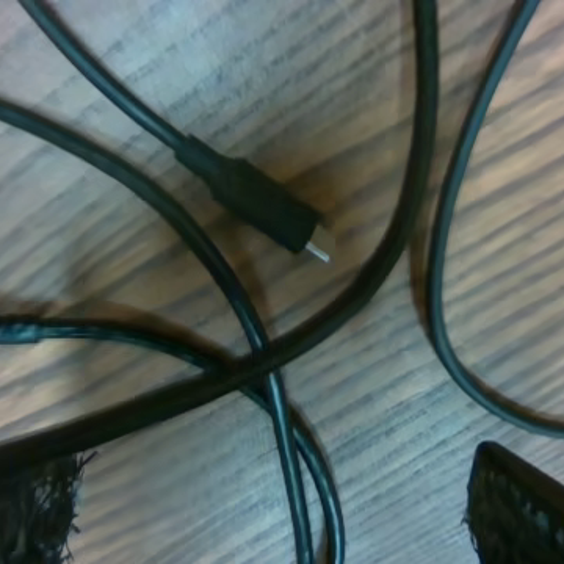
how far r the fingers from the small plug at [259, 201]
Measure in m. A rough figure will do.
0.06
